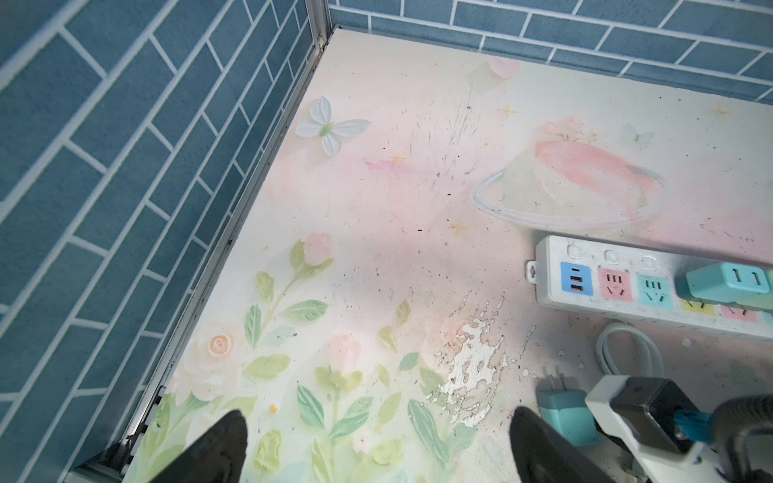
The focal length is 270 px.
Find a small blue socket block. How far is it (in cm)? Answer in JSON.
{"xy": [575, 274], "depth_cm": 31.5}
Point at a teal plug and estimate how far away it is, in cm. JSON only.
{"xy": [565, 411], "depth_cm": 27.3}
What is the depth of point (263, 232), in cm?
38.0
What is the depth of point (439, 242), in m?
0.367
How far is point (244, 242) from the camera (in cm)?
37.5
